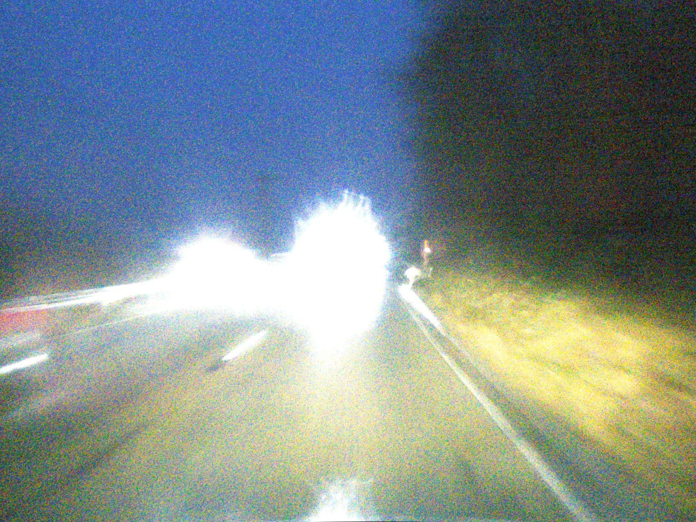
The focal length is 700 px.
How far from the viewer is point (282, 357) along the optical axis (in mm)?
10928

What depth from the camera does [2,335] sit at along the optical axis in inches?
243

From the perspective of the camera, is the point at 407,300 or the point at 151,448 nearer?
the point at 151,448

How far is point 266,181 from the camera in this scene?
33.7 metres

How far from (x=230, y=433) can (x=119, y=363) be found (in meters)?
4.46

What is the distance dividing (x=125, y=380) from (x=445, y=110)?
18.6 meters

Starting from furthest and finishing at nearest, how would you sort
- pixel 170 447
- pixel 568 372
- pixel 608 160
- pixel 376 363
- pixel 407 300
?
pixel 407 300 → pixel 608 160 → pixel 376 363 → pixel 568 372 → pixel 170 447

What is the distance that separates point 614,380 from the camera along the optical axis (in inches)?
298

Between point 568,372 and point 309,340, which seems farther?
point 309,340

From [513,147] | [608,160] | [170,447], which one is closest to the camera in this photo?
[170,447]

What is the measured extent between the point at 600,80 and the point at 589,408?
9558 mm

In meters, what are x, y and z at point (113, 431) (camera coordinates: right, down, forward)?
(-2.06, 1.43, 6.26)

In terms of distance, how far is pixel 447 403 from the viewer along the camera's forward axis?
301 inches

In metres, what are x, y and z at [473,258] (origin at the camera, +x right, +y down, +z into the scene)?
(3.84, -0.08, 21.45)

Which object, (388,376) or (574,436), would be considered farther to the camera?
(388,376)

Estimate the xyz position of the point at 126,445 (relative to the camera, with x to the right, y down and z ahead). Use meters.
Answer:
(-1.81, 1.44, 5.83)

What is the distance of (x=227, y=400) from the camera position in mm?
7538

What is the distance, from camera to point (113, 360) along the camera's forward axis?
10.3 meters

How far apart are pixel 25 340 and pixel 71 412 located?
0.89 meters

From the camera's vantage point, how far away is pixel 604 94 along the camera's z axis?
47.0 feet

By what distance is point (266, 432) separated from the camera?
20.9ft

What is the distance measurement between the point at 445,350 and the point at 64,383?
645 cm

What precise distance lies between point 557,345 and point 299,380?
12.7 ft
